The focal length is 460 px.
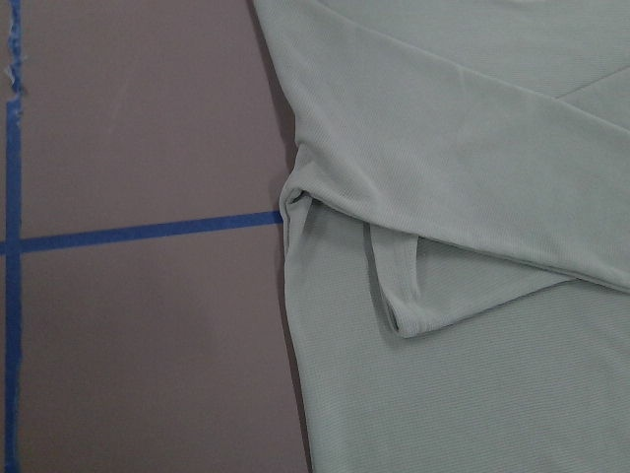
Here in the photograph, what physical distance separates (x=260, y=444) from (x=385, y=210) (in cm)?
18.3

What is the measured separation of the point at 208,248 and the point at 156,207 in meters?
0.048

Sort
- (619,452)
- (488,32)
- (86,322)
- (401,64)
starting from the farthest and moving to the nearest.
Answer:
(488,32) > (401,64) > (619,452) > (86,322)

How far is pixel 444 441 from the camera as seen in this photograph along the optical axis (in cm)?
30.7

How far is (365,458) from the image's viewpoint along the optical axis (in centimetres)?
29.7

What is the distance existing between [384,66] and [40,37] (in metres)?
0.270

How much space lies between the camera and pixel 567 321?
0.343 m

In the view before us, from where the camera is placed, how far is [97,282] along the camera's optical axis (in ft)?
1.004

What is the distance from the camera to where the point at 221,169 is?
33.9cm

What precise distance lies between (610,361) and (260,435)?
0.261m

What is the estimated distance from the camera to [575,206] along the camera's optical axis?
0.369 metres

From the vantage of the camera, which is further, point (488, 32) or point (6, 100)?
point (488, 32)

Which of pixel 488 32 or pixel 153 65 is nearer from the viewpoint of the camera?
pixel 153 65

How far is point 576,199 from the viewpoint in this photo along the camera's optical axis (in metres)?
0.371

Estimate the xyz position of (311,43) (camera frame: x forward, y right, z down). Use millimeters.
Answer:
(381, -3, -162)

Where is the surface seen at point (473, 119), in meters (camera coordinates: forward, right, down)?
(0.379, 0.131, -0.099)

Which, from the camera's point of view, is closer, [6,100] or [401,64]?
[6,100]

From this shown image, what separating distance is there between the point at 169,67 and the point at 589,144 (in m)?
0.352

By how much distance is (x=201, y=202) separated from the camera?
33.0 cm

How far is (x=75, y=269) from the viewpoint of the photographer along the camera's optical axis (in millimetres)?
306

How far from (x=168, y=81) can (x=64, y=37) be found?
8.7 cm

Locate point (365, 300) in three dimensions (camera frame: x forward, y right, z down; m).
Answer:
(0.325, 0.036, 0.043)

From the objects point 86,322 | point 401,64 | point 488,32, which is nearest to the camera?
point 86,322
